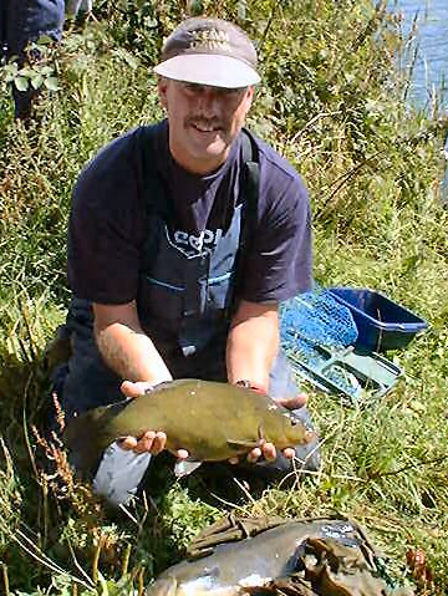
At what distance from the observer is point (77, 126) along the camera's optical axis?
14.0 ft

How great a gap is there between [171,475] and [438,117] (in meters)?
3.44

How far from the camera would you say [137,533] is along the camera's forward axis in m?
2.79

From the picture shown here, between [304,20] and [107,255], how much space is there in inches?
126

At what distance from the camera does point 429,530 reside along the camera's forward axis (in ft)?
9.45

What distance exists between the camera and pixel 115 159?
9.01 feet

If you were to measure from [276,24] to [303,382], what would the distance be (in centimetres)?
258

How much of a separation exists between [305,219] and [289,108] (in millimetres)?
2273

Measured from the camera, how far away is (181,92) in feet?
8.50

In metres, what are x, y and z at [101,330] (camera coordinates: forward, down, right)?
(2.82, 0.09, -0.36)

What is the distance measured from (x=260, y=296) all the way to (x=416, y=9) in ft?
23.3

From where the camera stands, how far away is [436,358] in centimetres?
401

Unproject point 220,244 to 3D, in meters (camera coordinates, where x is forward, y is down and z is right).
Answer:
(2.85, -0.16, -0.01)

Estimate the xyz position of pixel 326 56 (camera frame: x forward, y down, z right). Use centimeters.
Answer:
(525, -132, 56)

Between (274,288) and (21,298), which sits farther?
(21,298)

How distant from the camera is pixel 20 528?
8.94ft

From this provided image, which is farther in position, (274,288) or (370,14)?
(370,14)

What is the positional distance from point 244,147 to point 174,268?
0.41 metres

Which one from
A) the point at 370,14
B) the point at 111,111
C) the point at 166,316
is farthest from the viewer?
the point at 370,14

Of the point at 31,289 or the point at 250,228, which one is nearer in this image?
the point at 250,228

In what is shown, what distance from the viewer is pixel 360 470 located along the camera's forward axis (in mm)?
3141

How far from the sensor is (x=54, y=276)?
3879 millimetres

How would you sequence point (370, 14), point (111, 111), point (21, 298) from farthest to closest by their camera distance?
point (370, 14) → point (111, 111) → point (21, 298)
